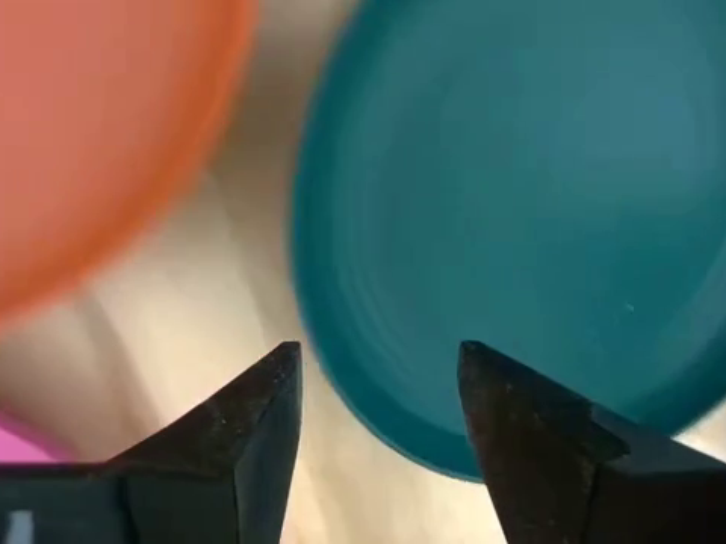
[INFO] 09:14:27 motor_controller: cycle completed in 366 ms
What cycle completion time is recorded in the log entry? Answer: The recorded cycle completion time is 366 ms.
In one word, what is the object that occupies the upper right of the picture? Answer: Plate
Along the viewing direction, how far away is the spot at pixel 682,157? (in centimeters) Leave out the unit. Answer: 17.3
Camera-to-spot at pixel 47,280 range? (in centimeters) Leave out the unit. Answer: 12.5
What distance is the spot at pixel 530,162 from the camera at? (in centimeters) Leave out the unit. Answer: 16.0
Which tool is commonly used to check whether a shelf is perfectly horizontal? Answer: A spirit level
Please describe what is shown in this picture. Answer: A dark gripper is positioned above a pale surface holding a teal plate, part of an orange dish, and the edge of a pink object.
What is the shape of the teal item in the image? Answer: The teal item is round.
